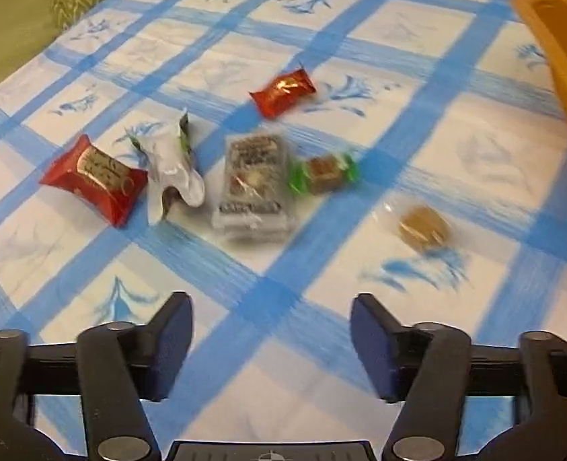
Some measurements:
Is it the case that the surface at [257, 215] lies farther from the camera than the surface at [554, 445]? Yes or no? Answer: yes
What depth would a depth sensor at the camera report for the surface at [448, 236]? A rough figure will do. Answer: 268 mm
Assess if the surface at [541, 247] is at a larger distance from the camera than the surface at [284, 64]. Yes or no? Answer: no
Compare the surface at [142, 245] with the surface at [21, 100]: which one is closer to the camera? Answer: the surface at [142, 245]
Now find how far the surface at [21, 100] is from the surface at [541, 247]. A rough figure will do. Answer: 499 mm
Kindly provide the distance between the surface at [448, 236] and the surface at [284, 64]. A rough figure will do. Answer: 219 mm
